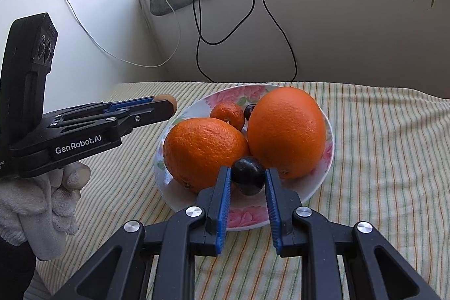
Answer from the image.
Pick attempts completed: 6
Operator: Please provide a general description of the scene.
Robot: A floral plate holding orange fruit and dark, round objects sits on a striped cloth. Two dark gripper jaws with blue inner surfaces extend toward it from the bottom of the view. At the left, a gloved hand is beside another black gripper device, and cables hang against the wall behind.
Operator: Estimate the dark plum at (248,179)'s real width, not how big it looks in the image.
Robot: 0.9 in.
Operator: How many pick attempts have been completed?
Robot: 6 pick attempts.
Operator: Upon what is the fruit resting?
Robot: On a plate with a floral pattern.
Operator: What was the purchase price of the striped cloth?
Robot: The photo cannot show its price.
